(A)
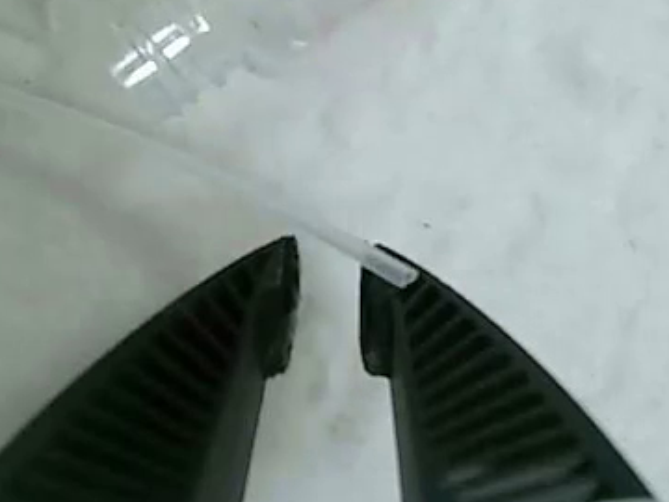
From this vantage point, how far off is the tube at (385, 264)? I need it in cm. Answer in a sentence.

From where the picture was taken, the tube at (385, 264) is about 14 centimeters away.

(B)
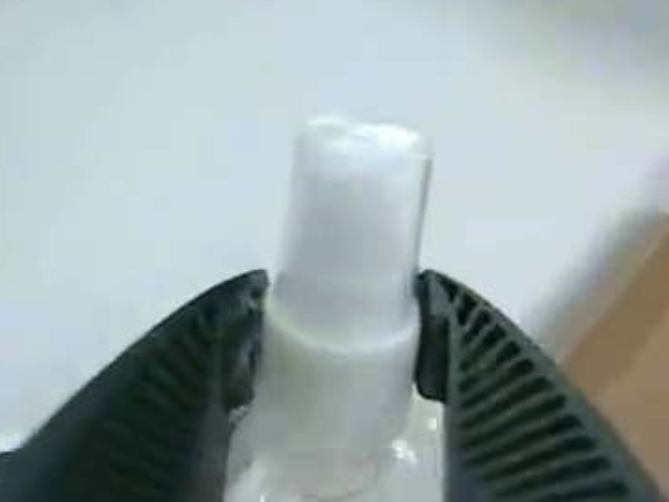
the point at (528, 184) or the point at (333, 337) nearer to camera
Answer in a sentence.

Of the point at (528, 184) and the point at (333, 337), the lower depth value goes to the point at (333, 337).

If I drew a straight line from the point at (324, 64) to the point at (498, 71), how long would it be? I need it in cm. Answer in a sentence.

The direct distance between the point at (324, 64) and the point at (498, 71) works out to 11 centimeters.

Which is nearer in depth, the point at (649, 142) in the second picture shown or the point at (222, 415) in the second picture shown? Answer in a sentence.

Depth-wise, of the point at (649, 142) in the second picture shown and the point at (222, 415) in the second picture shown, the nearer is the point at (222, 415) in the second picture shown.

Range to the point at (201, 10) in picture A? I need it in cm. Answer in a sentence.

The camera sees the point at (201, 10) in picture A at a depth of 15 centimeters.

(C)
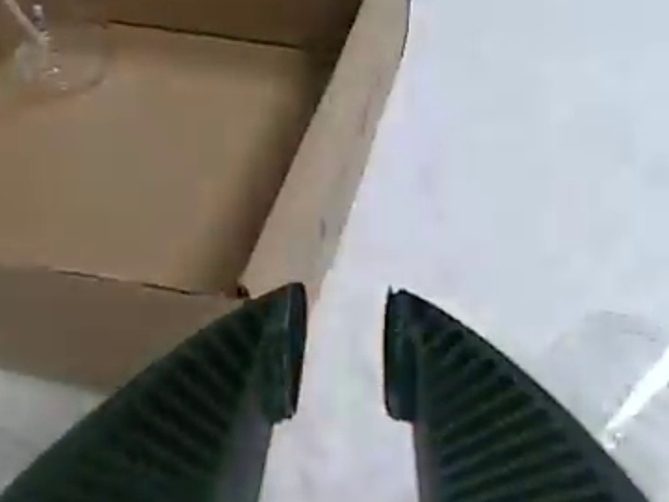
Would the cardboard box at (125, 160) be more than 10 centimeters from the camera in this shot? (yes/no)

Yes.

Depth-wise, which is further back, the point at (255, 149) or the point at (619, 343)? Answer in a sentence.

As for the point at (255, 149) and the point at (619, 343), the farther away is the point at (255, 149).

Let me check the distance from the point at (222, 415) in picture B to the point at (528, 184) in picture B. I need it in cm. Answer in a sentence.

The distance of the point at (222, 415) in picture B from the point at (528, 184) in picture B is about 33 centimeters.

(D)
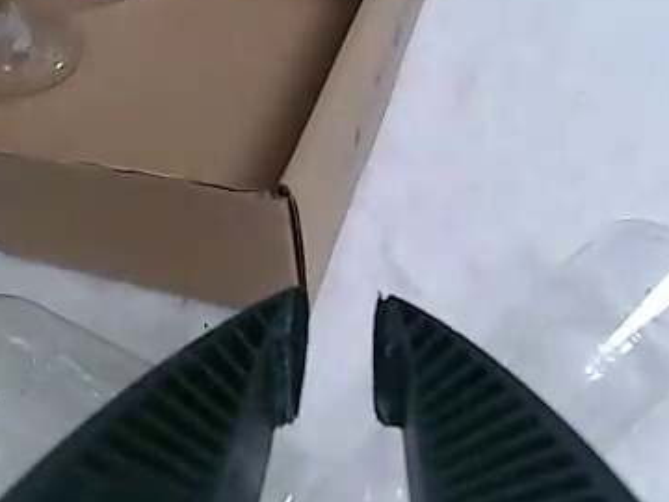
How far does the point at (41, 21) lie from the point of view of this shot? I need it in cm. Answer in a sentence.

The point at (41, 21) appears at a camera distance of 30 centimeters.

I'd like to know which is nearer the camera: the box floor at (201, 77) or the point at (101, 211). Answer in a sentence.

In the depth comparison of the box floor at (201, 77) and the point at (101, 211), the closer one is the point at (101, 211).

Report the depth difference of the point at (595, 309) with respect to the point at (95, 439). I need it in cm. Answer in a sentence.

The extra depth of the point at (595, 309) over the point at (95, 439) is 13 centimeters.

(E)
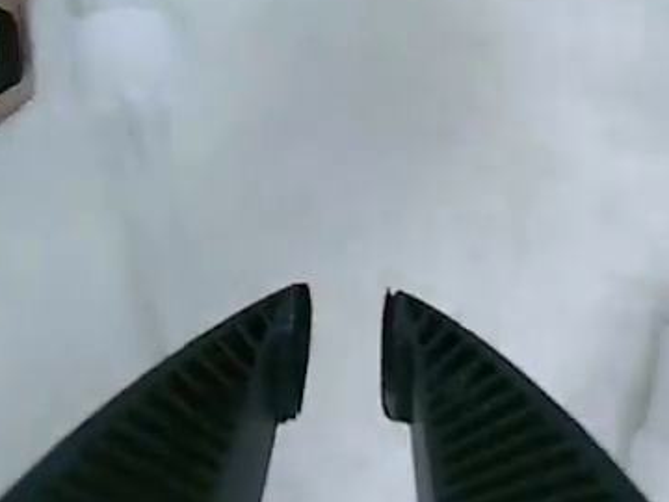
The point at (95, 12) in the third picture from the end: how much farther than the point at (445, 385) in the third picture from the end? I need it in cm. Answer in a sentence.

Depth-wise, the point at (95, 12) in the third picture from the end exceeds the point at (445, 385) in the third picture from the end by 21 centimeters.

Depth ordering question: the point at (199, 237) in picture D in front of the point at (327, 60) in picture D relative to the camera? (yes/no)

Yes.

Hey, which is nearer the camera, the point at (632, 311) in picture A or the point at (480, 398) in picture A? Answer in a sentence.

Looking at the point at (632, 311) in picture A and the point at (480, 398) in picture A, the camera sits closer to the point at (480, 398) in picture A.

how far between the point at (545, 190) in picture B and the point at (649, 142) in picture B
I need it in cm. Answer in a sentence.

The point at (545, 190) in picture B and the point at (649, 142) in picture B sit about 6 centimeters from each other.

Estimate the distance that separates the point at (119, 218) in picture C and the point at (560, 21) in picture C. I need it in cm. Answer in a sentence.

Measured in 3D, the distance from the point at (119, 218) in picture C to the point at (560, 21) in picture C is 19 centimeters.

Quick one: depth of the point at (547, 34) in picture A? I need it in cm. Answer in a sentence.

The point at (547, 34) in picture A has a depth from the camera of 16 centimeters.

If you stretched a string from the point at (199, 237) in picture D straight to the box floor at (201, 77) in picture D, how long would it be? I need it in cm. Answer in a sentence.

A straight line from the point at (199, 237) in picture D to the box floor at (201, 77) in picture D would be 10 centimeters long.

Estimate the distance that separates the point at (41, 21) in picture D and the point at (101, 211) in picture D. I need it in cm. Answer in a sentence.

The distance of the point at (41, 21) in picture D from the point at (101, 211) in picture D is about 13 centimeters.

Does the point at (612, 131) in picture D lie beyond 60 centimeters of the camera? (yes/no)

No.

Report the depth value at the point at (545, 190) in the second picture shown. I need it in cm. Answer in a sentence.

The point at (545, 190) in the second picture shown has a depth from the camera of 41 centimeters.

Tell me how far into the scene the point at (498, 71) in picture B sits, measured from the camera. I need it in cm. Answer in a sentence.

Relative to the camera, the point at (498, 71) in picture B sits at a depth of 47 centimeters.

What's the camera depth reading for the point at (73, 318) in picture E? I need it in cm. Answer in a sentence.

Along the camera's viewing axis, the point at (73, 318) in picture E is 20 centimeters out.

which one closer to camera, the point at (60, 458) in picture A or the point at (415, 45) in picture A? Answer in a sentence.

Of the point at (415, 45) in picture A and the point at (60, 458) in picture A, the one nearer the lens is the point at (60, 458) in picture A.

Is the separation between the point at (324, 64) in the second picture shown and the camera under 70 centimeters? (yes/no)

Yes.

